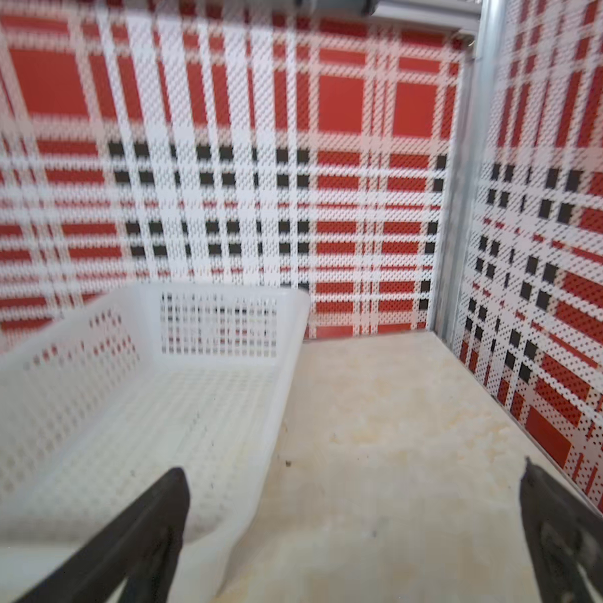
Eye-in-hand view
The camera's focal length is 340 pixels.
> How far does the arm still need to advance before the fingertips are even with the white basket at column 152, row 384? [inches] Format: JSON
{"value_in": 11}
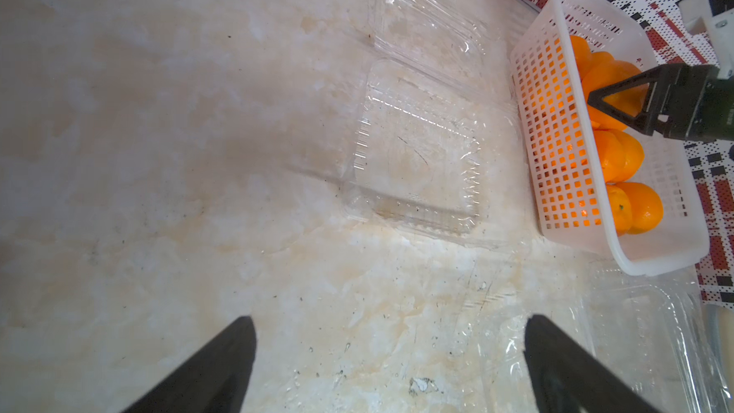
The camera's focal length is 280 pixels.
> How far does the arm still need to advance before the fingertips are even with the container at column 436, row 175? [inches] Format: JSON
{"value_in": 9}
